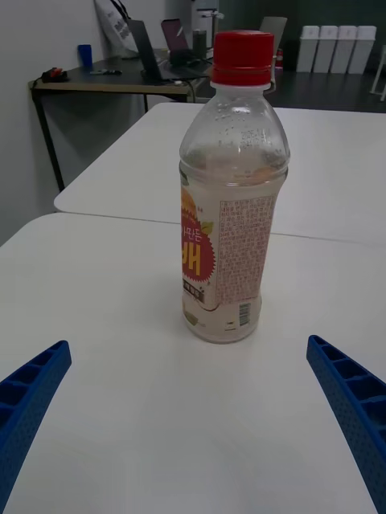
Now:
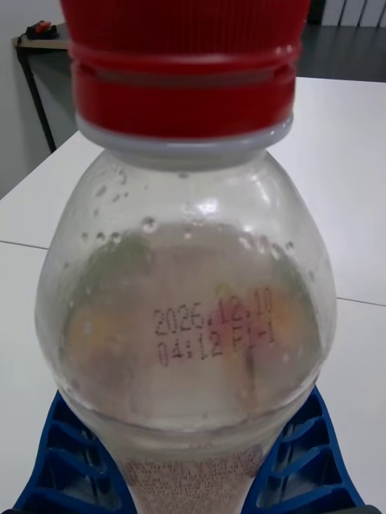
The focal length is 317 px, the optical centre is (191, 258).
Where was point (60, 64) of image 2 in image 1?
[68, 105]
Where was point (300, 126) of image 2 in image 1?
hidden
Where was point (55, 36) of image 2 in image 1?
[66, 80]
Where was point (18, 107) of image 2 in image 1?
[31, 141]
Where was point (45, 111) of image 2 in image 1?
[53, 144]
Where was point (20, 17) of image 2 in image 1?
[37, 66]
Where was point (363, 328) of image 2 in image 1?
[336, 253]
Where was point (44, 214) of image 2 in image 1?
[101, 198]
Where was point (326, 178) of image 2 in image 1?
[307, 173]
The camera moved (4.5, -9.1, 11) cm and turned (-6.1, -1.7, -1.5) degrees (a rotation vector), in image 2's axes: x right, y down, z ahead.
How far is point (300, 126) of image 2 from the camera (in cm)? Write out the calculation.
In image 1: hidden, so can't triangulate
Depth by eye ≈ 50.5 cm
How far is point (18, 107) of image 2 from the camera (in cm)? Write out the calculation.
In image 1: (31, 141)
Lens distortion: small
Corrected for the turn = (31, 141) rotated by (6.1, 1.7, 1.5) degrees = (39, 99)
Shift in x = 39 − 18 = 21 px
Pixels from centre = 39 − 191 = -152 px
Depth = (focal length × move right − pixels from centre × move ahead) ÷ shift = (317 × 4.5 − (-152) × 11) ÷ 21 = (1426.5 − (-1672)) ÷ 21 = 3098.5 ÷ 21 = 147.5 cm
